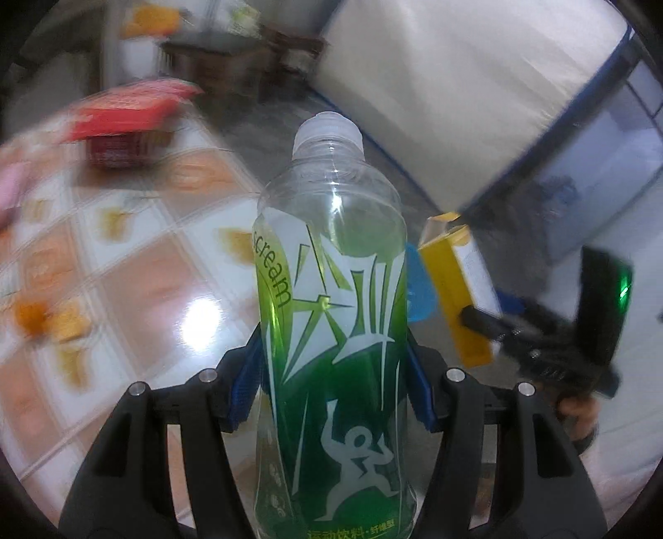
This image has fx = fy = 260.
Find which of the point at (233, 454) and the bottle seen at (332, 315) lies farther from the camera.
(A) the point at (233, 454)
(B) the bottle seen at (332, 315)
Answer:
(A) the point at (233, 454)
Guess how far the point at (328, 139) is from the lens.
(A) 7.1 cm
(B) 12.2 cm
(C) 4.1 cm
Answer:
(B) 12.2 cm
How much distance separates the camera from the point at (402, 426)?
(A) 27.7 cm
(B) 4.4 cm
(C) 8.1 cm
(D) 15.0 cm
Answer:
(C) 8.1 cm
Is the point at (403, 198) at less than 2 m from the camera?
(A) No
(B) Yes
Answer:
(B) Yes
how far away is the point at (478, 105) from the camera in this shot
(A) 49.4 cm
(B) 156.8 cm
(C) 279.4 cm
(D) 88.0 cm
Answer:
(D) 88.0 cm
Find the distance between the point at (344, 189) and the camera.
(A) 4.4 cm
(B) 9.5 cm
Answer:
(B) 9.5 cm
